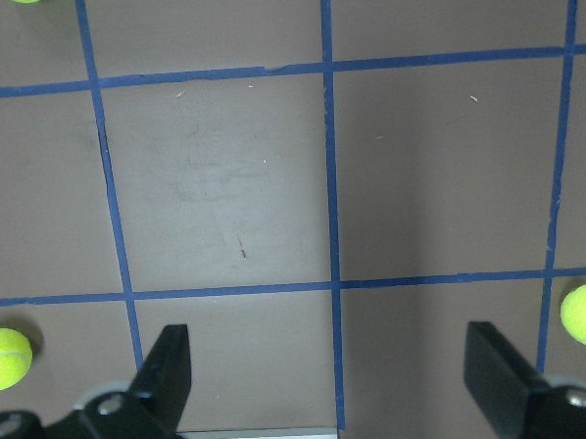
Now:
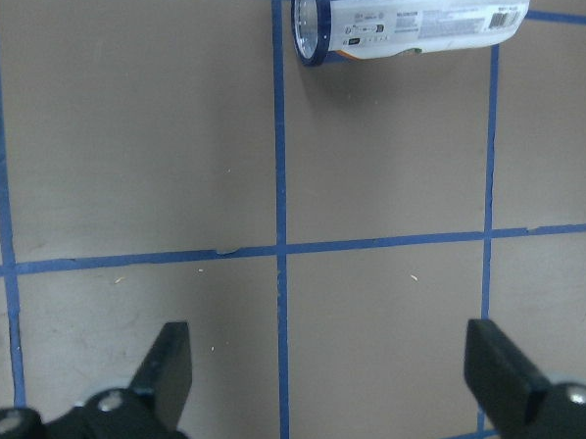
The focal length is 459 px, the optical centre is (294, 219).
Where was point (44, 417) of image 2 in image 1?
[130, 211]
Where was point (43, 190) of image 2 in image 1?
[113, 11]
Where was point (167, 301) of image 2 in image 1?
[222, 115]
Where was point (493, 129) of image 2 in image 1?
out of view
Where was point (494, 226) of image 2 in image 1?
[577, 40]
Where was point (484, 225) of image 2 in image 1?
[565, 39]
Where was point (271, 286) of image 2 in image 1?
[318, 104]
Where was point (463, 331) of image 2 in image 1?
[531, 162]
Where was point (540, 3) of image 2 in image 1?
out of view
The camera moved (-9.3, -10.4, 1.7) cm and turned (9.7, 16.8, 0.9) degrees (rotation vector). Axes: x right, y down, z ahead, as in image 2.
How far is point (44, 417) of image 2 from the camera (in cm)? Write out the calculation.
Same point in image 1: (130, 211)
Lens distortion: small
With the camera's turn undone = (130, 211) rotated by (-9.7, -16.8, -0.9) degrees = (-49, 300)
Parallax in y = 300 - 417 = -117 px
Pixels from centre = 300 - 219 = 81 px
Depth = (focal length · move down - pixels from centre · move ahead) / parallax = (459 · (-10.4) - 81 · 1.7) / (-117) = (-4773.6 - 137.7) / (-117) = -4911.3 / (-117) = 42.0 cm
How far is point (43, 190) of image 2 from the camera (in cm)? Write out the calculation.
Same point in image 1: (113, 11)
Lens distortion: small
With the camera's turn undone = (113, 11) rotated by (-9.7, -16.8, -0.9) degrees = (-52, 76)
Parallax in y = 76 - 190 = -114 px
Pixels from centre = 76 - 219 = -143 px
Depth = (focal length · move down - pixels from centre · move ahead) / parallax = (459 · (-10.4) - (-143) · 1.7) / (-114) = (-4773.6 - (-243.1)) / (-114) = -4530.5 / (-114) = 39.7 cm
